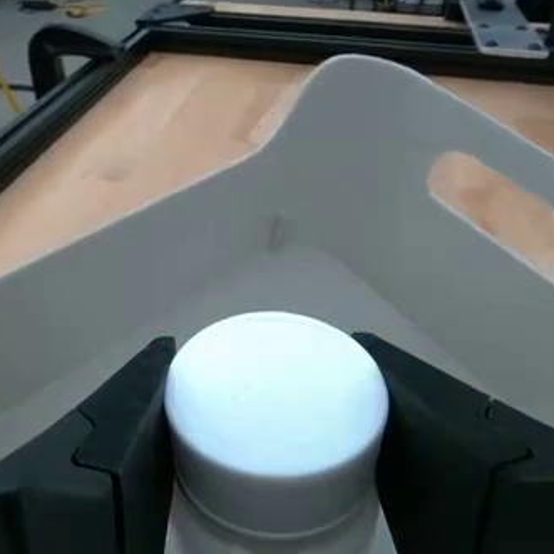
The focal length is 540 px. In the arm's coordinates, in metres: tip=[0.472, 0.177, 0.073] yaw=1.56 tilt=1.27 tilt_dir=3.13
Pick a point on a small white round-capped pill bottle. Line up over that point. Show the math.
Small white round-capped pill bottle: pixel (278, 402)
Where the gripper would land: (245, 542)
Error right in the image ≈ 0.000 m
Error up in the image ≈ -0.024 m, after correcting for the viewing angle (in raw pixels, the point is above the landing spot)
Image right, in the arm's axes = (cos(yaw), sin(yaw)) = (cos(1.56), sin(1.56)) = (0.011, 1.000)
Image up, in the arm's axes = (-sin(yaw), cos(yaw)) = (-1.000, 0.011)
Move = error right * image right + error up * image up = 0.000 * (0.011, 1.000) + (-0.024) * (-1.000, 0.011) = (0.024, 0.000) m
Goal = tip + move = (0.472, 0.177) + (0.024, 0.000) = (0.496, 0.177) m
Distance to move = sqrt(0.024^2 + 0.000^2) = 0.024 m
Lined up already (within 0.02 m)? 0.024 >= 0.02, so no
